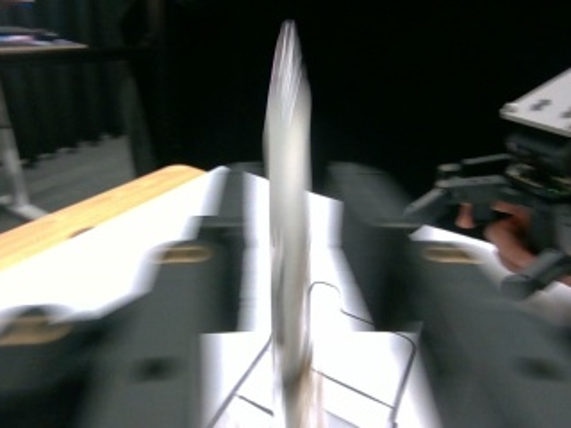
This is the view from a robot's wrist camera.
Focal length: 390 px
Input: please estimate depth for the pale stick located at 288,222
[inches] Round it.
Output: approximately 4 inches
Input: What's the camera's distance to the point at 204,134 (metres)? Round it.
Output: approximately 1.25 metres
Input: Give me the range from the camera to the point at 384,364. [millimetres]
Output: approximately 305 millimetres
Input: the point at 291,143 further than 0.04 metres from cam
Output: yes
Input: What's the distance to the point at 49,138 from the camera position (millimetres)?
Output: approximately 2177 millimetres
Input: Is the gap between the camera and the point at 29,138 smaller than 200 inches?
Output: yes
